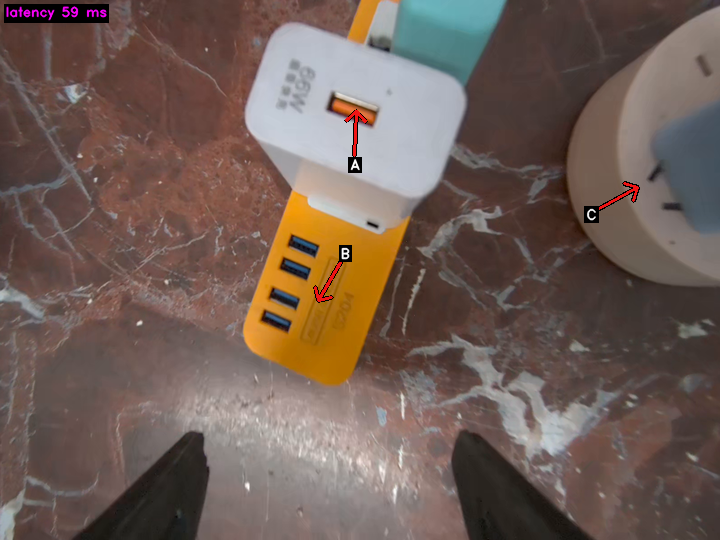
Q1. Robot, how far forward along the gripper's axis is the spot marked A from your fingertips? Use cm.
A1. ~2.0 cm.

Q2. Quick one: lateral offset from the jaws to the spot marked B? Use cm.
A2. Left by 0.6 cm.

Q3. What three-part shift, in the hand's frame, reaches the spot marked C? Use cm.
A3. Right by 11.6 cm; up by 6.3 cm; forward by 5.5 cm.

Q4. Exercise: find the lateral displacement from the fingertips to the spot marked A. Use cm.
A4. Right by 0.6 cm.

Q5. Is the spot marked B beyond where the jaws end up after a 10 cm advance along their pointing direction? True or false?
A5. False.

